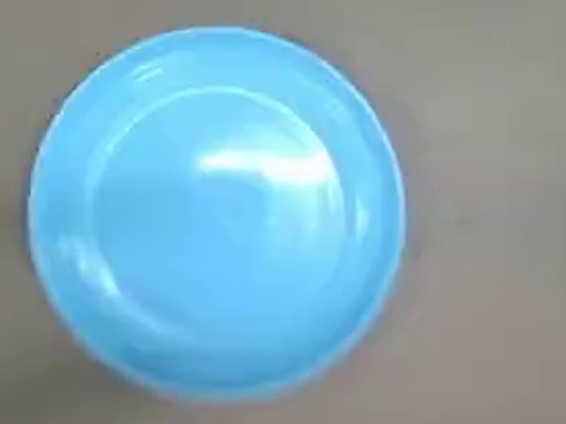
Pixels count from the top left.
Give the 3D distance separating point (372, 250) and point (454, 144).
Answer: 3.2 in
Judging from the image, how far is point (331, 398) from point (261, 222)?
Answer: 4.5 in
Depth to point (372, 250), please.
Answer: 17.5 in
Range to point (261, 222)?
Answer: 17.7 in
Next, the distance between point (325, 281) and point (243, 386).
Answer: 2.9 in
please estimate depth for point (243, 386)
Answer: 17.4 in
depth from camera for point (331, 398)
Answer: 18.2 in
